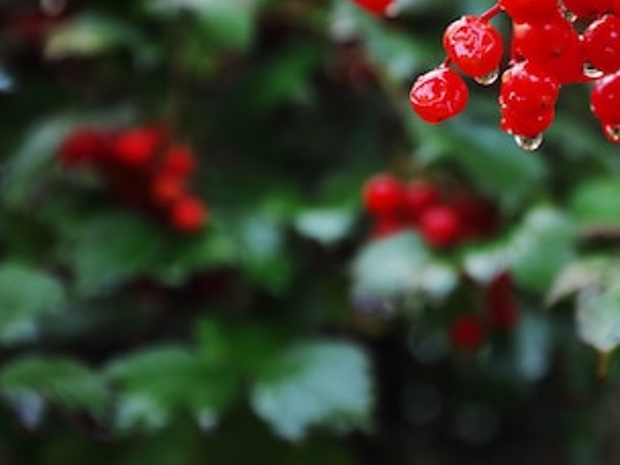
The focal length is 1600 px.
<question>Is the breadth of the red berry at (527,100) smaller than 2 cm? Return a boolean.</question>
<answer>True</answer>
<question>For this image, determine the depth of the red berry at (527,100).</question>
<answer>Somewhere near 9.0 in.</answer>
